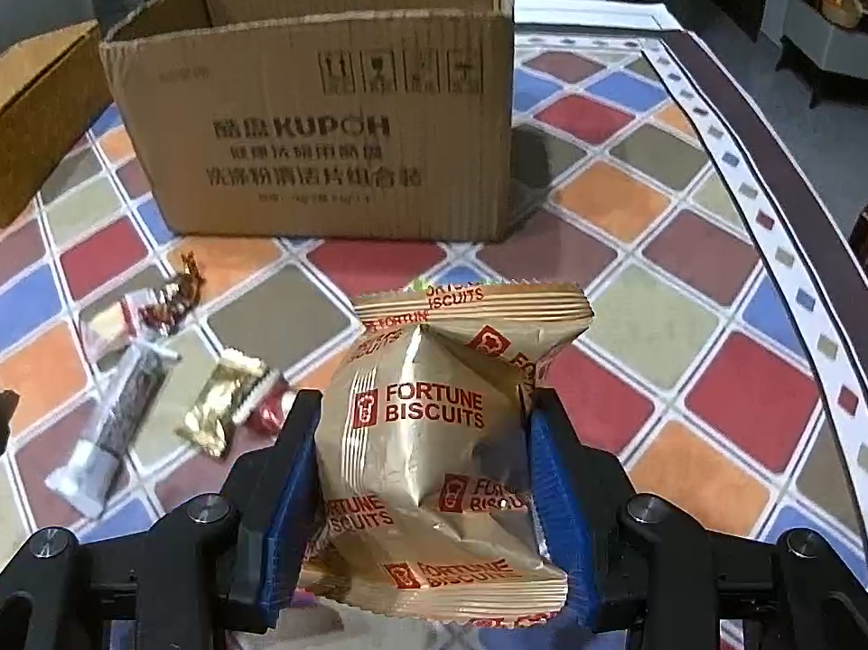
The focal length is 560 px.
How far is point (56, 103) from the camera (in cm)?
45.3
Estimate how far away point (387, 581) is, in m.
0.09
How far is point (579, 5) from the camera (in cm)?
65.8
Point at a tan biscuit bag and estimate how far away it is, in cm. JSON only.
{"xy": [429, 530], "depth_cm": 8.1}
